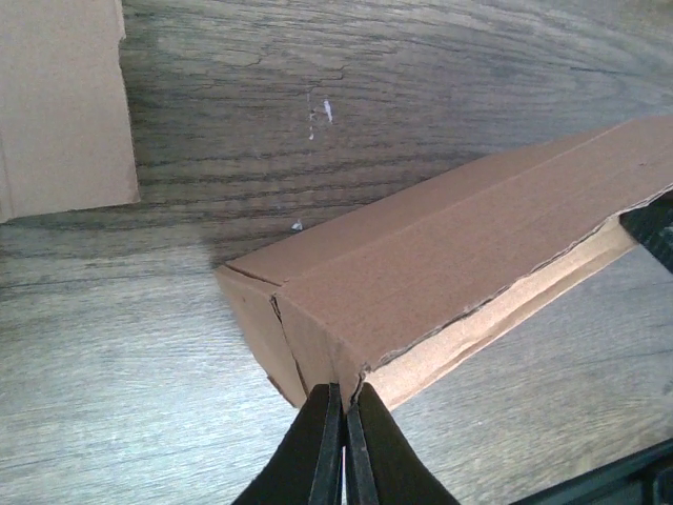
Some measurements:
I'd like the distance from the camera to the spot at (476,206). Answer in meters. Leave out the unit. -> 0.15
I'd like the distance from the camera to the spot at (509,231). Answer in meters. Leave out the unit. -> 0.13
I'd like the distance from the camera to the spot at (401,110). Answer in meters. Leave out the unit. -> 0.24
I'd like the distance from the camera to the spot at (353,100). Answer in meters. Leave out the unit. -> 0.22
